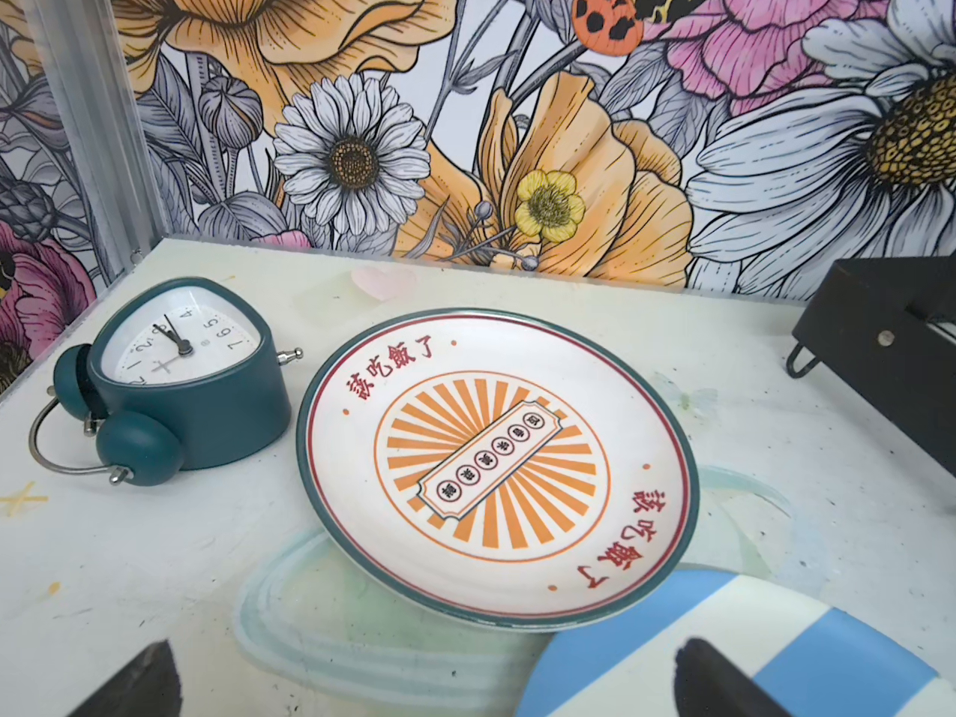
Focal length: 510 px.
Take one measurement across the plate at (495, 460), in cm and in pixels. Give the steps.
Physical span ≈ 19.2 cm
Edge pixels: (301, 407), (692, 529)
Apparent span = sqrt((692 - 301)^2 + (529 - 407)^2) = 410 px
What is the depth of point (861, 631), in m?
0.21
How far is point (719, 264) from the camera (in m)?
0.45
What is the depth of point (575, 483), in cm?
25.9
